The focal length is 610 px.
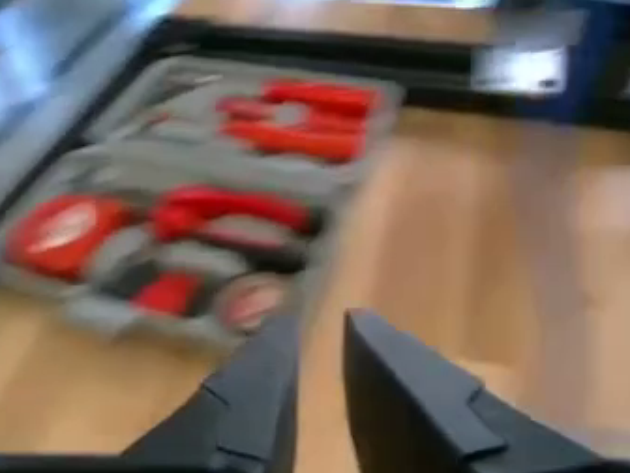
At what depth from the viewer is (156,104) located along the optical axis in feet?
1.52

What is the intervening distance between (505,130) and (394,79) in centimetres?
9.3

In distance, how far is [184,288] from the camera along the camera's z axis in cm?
33.6

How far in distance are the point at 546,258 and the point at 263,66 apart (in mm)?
263

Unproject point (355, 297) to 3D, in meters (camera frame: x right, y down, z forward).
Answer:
(0.022, 0.035, 0.350)

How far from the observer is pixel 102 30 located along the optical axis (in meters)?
2.39

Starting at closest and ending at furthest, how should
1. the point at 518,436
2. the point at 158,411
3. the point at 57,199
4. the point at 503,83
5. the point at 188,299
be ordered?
the point at 518,436
the point at 158,411
the point at 188,299
the point at 57,199
the point at 503,83

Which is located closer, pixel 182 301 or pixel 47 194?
pixel 182 301

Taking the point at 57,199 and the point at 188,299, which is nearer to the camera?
the point at 188,299

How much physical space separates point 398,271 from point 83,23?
2.49 m

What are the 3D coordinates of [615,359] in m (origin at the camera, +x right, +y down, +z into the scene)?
(0.150, 0.062, 0.321)

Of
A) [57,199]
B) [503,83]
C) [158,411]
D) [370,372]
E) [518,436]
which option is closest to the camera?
[518,436]

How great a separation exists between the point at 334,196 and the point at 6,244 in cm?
20.4

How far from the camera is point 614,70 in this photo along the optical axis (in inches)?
17.08

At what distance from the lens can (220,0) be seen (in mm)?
616

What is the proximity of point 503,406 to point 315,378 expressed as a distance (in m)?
0.25

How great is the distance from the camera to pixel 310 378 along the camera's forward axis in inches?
12.33

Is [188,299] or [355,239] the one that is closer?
[188,299]

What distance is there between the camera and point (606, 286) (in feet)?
1.16

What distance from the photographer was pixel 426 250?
0.38 m

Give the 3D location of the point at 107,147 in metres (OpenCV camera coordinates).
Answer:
(-0.146, -0.063, 0.414)

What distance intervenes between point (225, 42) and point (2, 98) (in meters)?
1.85

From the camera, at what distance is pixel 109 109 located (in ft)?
1.50
